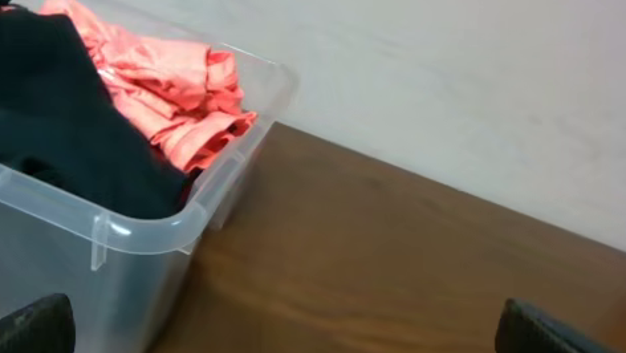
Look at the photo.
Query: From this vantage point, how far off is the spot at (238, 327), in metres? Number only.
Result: 0.304
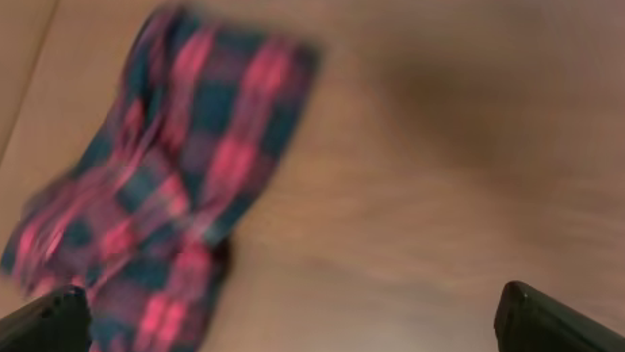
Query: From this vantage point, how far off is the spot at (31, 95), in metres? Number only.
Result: 0.470
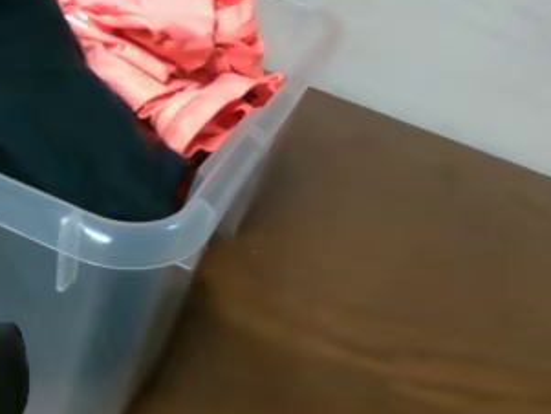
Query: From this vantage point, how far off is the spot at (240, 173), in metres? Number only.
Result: 0.220
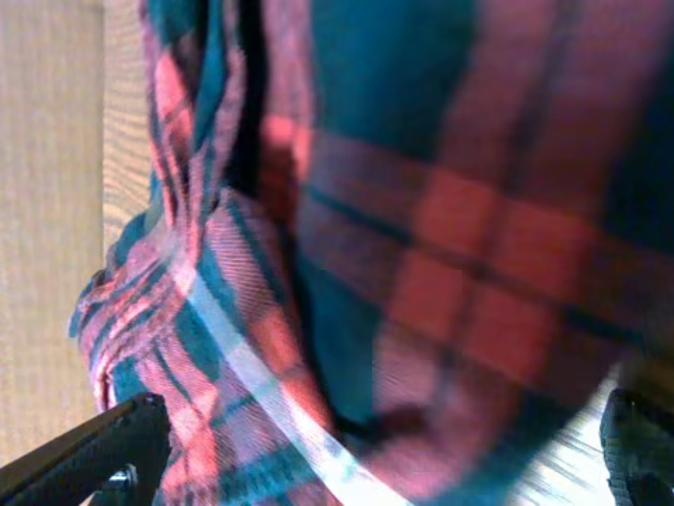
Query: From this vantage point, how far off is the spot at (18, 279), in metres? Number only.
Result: 0.323
